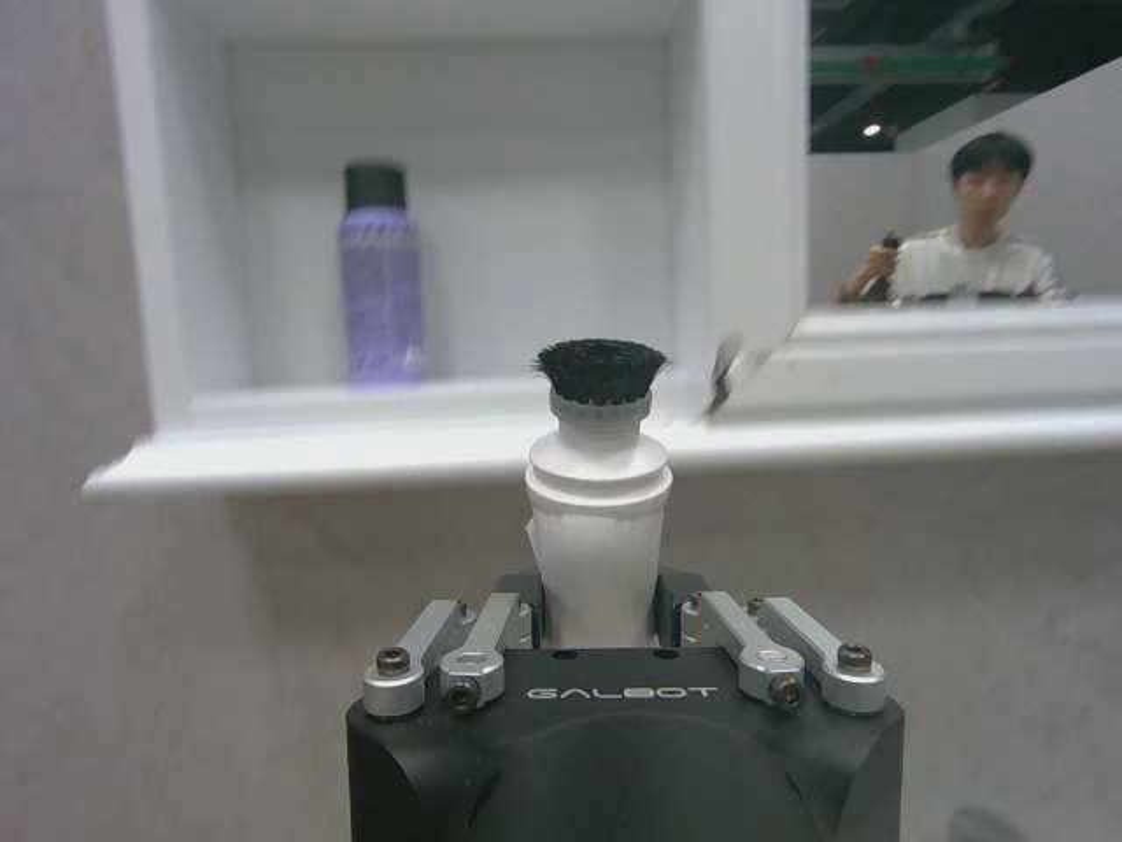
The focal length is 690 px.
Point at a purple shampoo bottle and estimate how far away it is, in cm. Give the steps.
Pixel: (379, 262)
Edge pixels: (343, 275), (418, 269)
Apparent size = √((418 − 343)² + (275 − 269)²) = 75 px
Physical size ≈ 4.1 cm
Distance = focal length × physical size / apparent size = 690 × 4.1 / 75 = 37.7 cm
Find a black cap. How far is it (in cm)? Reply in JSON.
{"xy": [376, 183], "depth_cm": 37.0}
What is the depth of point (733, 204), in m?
0.330
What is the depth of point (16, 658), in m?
0.443
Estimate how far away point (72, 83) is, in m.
0.405
